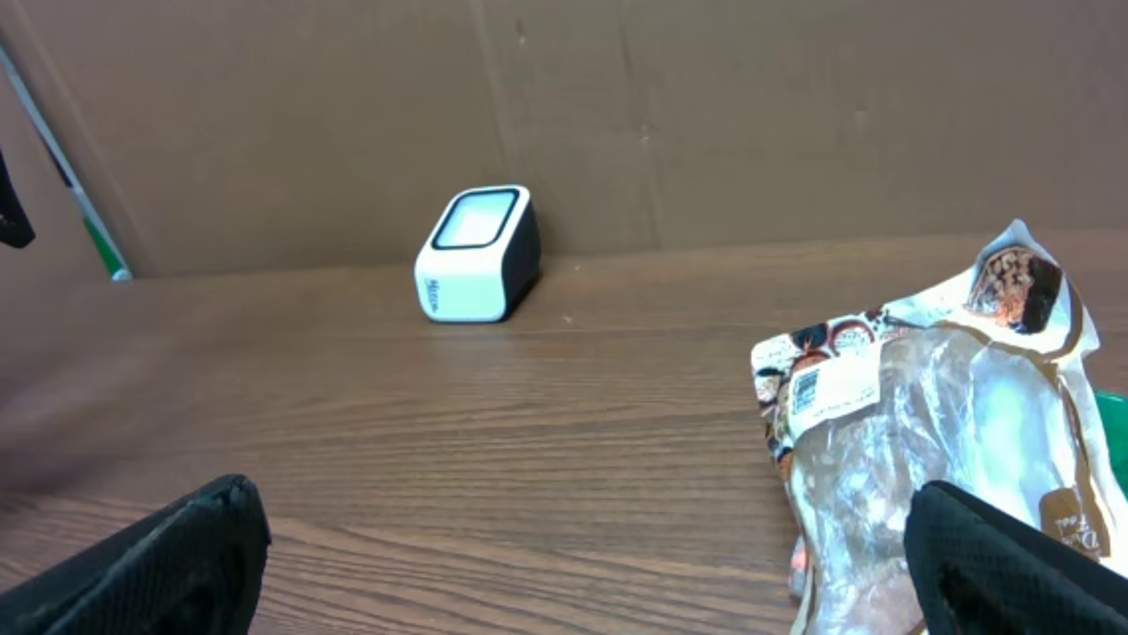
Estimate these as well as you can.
If the robot shifts sideways to the camera's right, does it go toward or away from the packet seen at (926, 389)?
toward
Is the packet seen at (926, 389) neither right of the centre nor in the exact middle of the photo?
no
